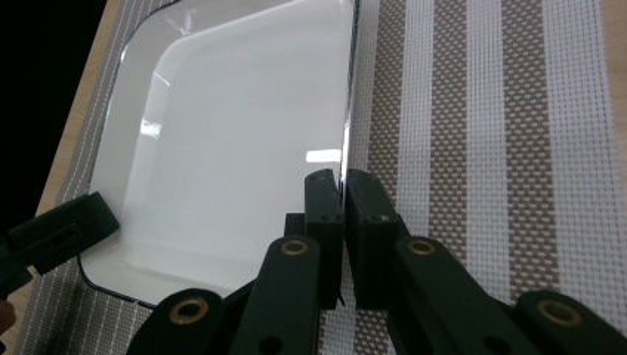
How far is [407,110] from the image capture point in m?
0.116

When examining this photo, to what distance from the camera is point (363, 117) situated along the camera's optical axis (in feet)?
0.408

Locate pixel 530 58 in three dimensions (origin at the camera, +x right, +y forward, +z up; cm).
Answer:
(6.9, 10.1, 3.8)

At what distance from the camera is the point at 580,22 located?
9.6 cm

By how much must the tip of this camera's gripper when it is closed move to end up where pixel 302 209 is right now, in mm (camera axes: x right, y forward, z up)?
(-13, 4, -3)

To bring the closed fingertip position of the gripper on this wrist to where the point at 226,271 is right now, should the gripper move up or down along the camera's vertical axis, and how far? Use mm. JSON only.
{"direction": "down", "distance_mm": 30}

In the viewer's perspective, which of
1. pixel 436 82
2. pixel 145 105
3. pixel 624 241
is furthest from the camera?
pixel 145 105

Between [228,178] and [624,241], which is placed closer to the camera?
[624,241]

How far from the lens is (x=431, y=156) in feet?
0.355

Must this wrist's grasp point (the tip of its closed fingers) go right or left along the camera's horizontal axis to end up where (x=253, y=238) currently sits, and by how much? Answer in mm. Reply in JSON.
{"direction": "left", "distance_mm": 32}

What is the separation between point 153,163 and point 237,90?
0.066 metres

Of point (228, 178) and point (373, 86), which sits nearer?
point (373, 86)

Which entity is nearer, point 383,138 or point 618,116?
point 618,116

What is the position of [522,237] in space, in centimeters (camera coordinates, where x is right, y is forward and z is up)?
(6.0, 9.0, -1.7)

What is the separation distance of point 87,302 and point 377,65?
20.4cm

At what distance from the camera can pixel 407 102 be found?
117mm

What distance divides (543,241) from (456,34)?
75mm

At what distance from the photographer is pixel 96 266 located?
0.556 ft

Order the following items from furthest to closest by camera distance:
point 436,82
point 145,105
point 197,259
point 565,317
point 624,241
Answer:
1. point 145,105
2. point 197,259
3. point 436,82
4. point 624,241
5. point 565,317

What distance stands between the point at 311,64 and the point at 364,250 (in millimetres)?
94

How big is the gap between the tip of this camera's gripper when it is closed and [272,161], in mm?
37

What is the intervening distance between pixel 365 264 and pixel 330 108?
0.066 meters

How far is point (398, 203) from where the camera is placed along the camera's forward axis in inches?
4.31

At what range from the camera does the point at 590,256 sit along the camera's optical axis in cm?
8.2

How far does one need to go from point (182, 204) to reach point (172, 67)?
0.290ft

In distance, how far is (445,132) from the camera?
108 millimetres

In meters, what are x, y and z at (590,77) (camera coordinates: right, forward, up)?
(0.080, 0.092, 0.029)
